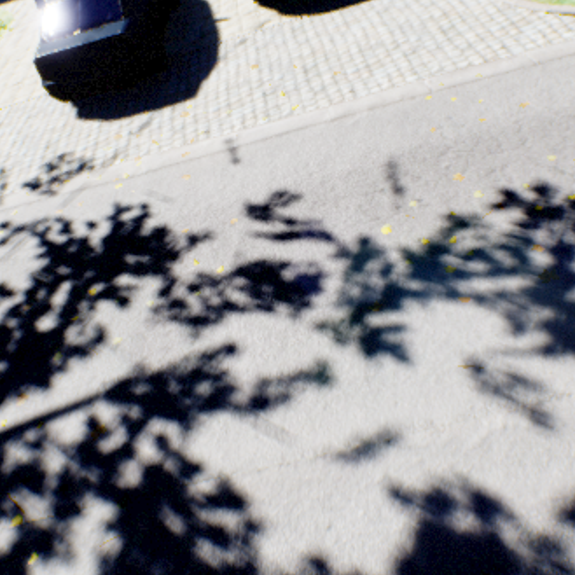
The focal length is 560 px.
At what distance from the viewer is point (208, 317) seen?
5.54 meters

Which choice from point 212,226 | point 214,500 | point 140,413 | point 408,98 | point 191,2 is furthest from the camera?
point 191,2

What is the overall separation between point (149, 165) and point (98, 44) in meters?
2.42

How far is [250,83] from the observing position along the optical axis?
8294mm

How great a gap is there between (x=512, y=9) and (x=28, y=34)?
440 inches

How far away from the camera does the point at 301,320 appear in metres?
5.23

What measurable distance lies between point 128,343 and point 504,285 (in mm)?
3545

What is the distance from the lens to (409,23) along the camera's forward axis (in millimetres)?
8305

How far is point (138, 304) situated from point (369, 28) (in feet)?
19.2

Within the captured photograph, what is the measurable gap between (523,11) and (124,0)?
20.4ft

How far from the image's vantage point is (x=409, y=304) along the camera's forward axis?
5038 millimetres

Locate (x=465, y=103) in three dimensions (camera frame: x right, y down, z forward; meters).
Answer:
(2.20, -2.29, 6.68)

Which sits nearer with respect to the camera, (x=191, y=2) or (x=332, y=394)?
(x=332, y=394)

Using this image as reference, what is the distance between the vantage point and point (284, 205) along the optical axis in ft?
20.8

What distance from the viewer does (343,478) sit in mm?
4258

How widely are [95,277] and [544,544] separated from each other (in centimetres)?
488

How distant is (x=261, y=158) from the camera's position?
23.1 ft

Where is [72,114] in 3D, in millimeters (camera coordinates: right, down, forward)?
(-3685, -2987, 9195)

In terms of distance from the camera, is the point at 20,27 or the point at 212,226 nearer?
the point at 212,226

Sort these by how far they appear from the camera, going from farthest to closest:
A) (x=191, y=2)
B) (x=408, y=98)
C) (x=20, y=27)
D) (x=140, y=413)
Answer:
(x=20, y=27) > (x=191, y=2) > (x=408, y=98) > (x=140, y=413)

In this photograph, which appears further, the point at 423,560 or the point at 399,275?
the point at 399,275

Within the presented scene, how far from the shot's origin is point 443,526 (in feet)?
12.8

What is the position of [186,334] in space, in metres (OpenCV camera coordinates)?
(-0.98, 0.42, 5.48)
